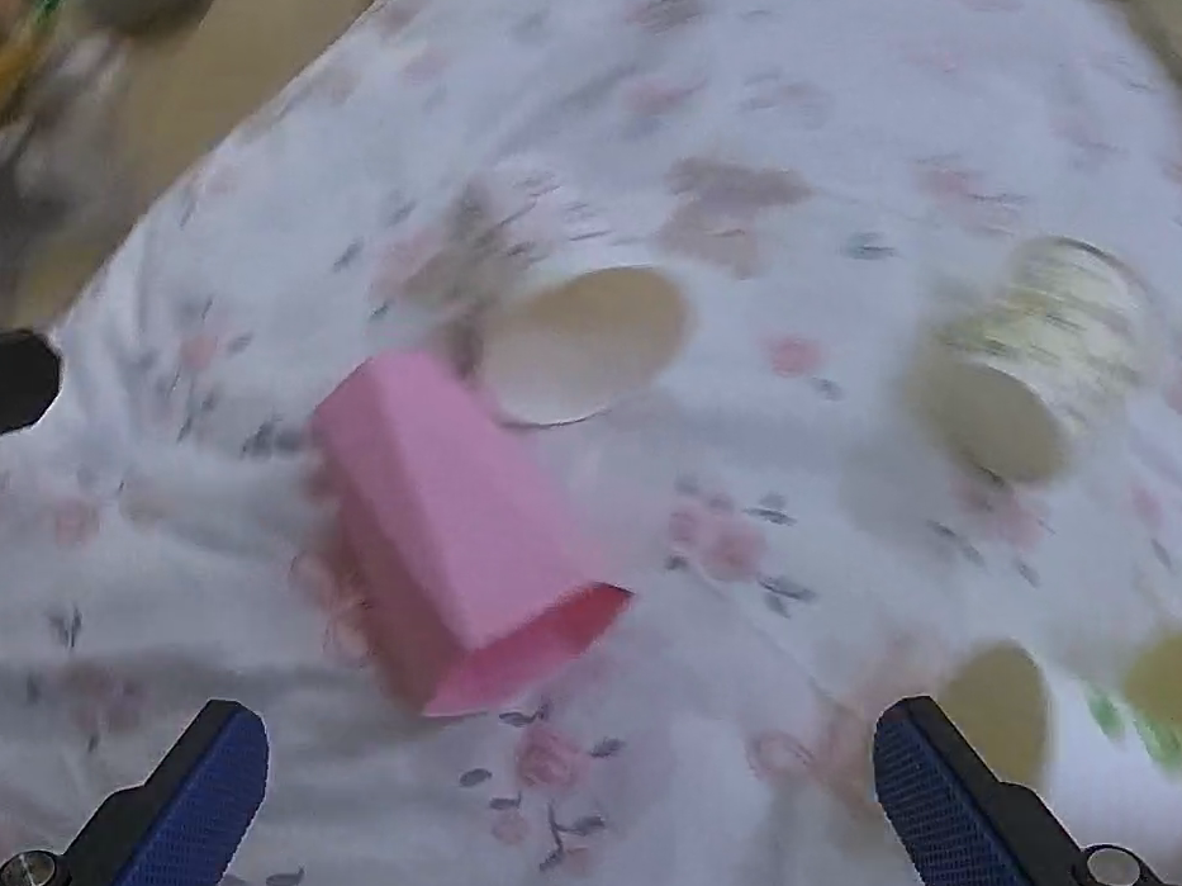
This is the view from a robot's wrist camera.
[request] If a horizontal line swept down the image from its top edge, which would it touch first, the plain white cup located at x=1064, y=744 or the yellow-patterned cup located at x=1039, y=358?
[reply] the yellow-patterned cup
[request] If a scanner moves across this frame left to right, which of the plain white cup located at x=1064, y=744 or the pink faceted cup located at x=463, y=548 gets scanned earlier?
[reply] the pink faceted cup
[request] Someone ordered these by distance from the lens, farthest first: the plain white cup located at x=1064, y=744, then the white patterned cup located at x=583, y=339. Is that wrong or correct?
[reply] wrong
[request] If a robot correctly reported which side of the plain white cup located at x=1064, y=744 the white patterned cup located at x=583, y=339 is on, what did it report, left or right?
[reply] left
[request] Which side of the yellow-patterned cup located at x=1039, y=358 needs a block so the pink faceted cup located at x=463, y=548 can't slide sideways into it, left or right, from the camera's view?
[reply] left
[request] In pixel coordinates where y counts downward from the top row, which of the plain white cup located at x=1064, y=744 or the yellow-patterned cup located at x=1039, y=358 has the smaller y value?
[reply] the yellow-patterned cup
